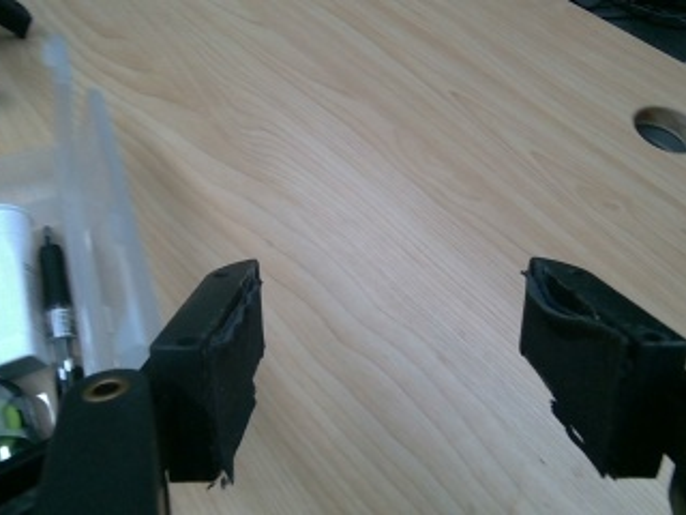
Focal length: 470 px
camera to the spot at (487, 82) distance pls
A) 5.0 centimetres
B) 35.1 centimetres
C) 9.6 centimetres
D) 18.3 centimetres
B)

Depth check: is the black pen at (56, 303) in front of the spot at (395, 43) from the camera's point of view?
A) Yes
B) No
A)

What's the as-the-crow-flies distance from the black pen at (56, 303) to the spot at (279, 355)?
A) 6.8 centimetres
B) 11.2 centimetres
B)

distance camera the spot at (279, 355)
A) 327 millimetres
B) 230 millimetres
B)

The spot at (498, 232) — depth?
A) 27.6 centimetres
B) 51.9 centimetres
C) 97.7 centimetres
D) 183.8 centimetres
A)

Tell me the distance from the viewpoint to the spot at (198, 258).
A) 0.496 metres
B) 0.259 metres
B)

